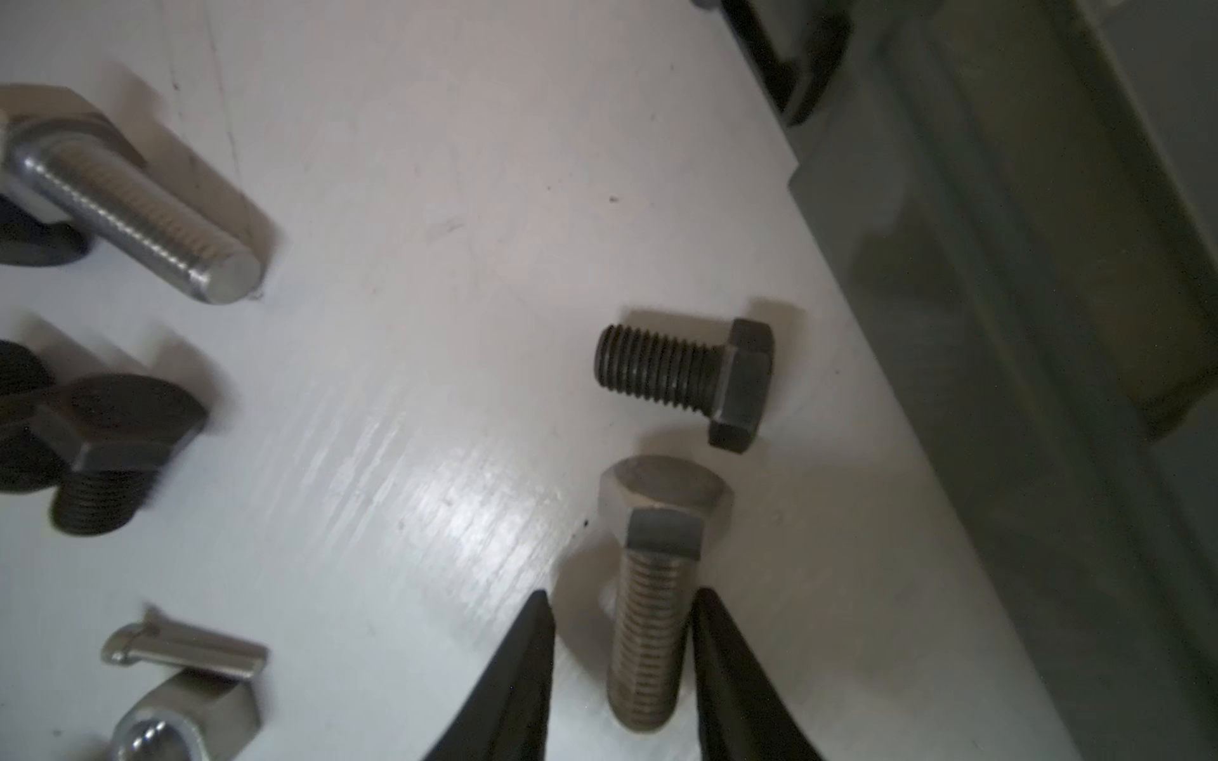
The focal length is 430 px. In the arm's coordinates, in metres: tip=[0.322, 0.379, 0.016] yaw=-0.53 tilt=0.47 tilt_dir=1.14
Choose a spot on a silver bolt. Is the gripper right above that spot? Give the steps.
Silver bolt: at (175, 236)
Where the gripper would land: (619, 612)
Gap right in the image ≈ -0.092 m
Gap up in the image ≈ 0.076 m
Image right, in the arm's axes = (cos(yaw), sin(yaw)) = (cos(-0.53), sin(-0.53)) = (0.863, -0.506)
Image up, in the arm's axes = (-sin(yaw), cos(yaw)) = (0.506, 0.863)
Move = gap right × image right + gap up × image up = -0.092 × (0.863, -0.506) + 0.076 × (0.506, 0.863) = (-0.041, 0.112) m
Goal = tip + move = (0.322, 0.379) + (-0.041, 0.112) = (0.281, 0.491) m
Length of the move = √((-0.041)² + 0.112²) = 0.119 m
Lined up (within 0.02 m)? 0.119 ≥ 0.02, so no
